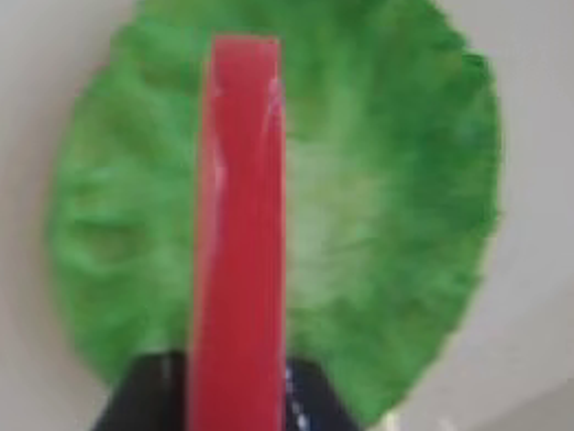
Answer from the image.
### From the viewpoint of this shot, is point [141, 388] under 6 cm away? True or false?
False.

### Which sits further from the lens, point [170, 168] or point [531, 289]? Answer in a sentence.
Seen from the camera, of point [531, 289] and point [170, 168] the further one is point [531, 289].

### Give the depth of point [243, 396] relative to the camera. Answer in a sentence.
The distance between the lens and point [243, 396] is 8.7 cm.

